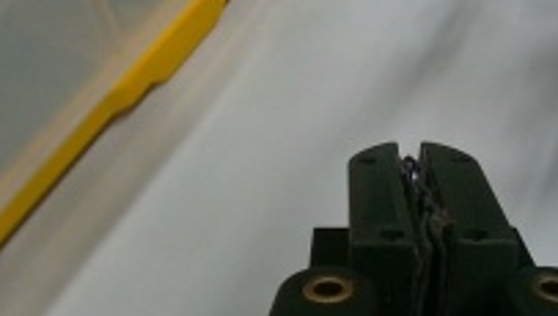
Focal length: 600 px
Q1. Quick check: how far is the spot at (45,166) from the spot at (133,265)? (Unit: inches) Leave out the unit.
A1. 2.1

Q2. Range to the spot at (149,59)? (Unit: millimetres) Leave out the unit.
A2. 281

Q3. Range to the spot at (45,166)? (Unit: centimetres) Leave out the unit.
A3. 25.3

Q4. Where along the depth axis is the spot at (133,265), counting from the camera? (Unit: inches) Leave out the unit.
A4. 9.8

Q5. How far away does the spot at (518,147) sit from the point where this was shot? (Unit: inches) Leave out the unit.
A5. 10.5

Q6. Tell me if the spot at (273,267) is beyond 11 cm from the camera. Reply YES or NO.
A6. YES

